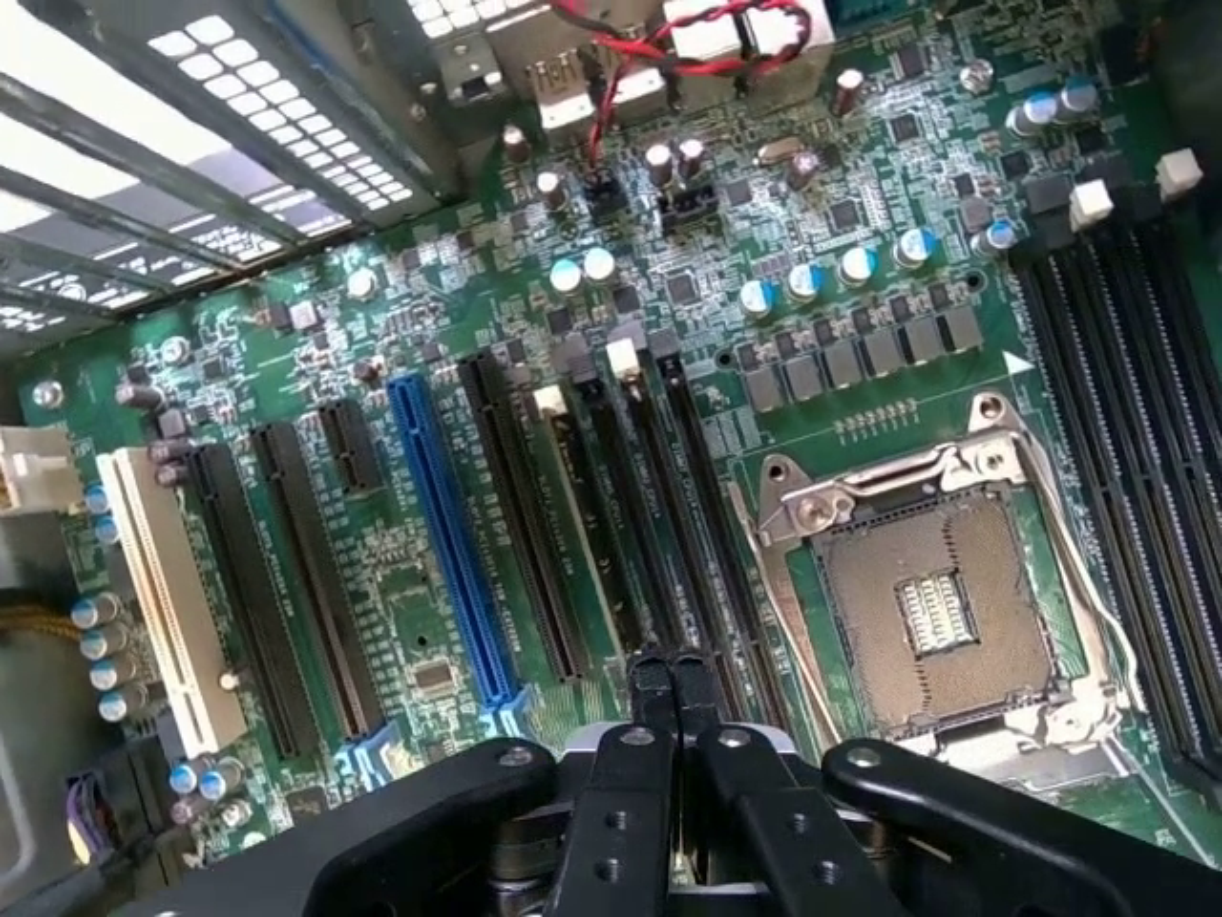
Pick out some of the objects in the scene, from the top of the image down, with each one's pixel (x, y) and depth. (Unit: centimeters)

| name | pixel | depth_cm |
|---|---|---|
| red and black cable | [650, 50] | 17.9 |
| green motherboard | [474, 446] | 20.6 |

